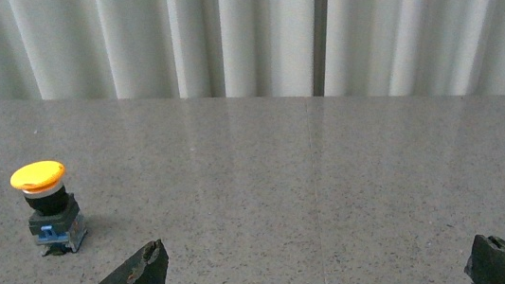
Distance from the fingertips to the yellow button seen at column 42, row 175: 27.9 centimetres.
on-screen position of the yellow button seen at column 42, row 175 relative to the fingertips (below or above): Above.
